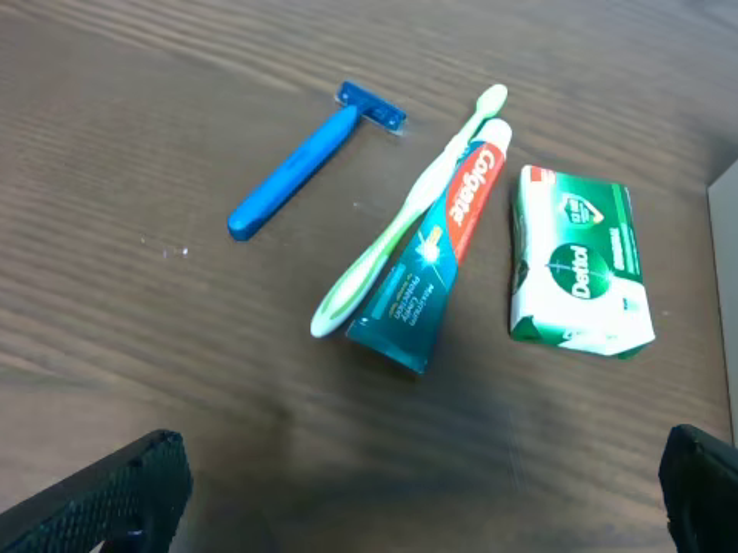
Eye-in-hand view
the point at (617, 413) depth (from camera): 20.3 cm
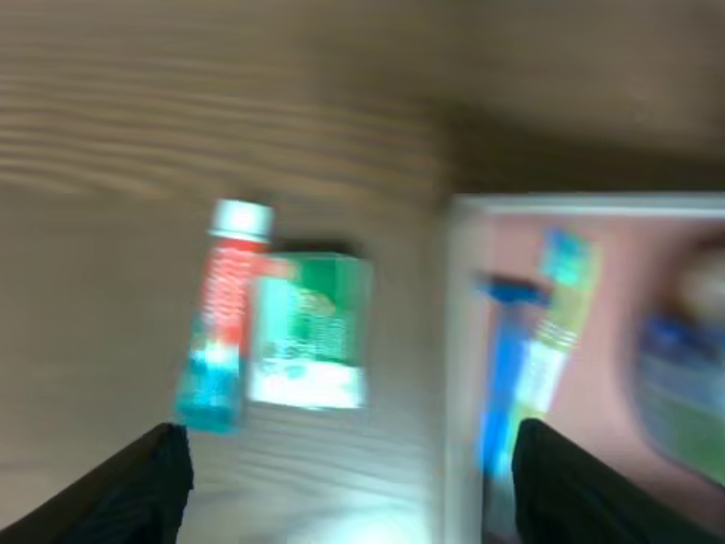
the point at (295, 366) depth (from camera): 28.1 cm
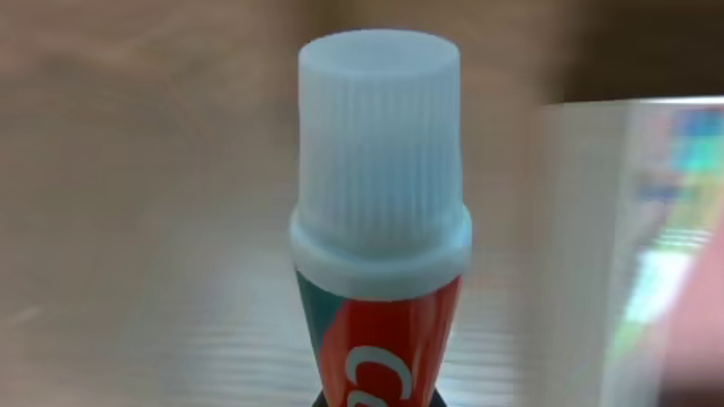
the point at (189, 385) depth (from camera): 26.1 cm
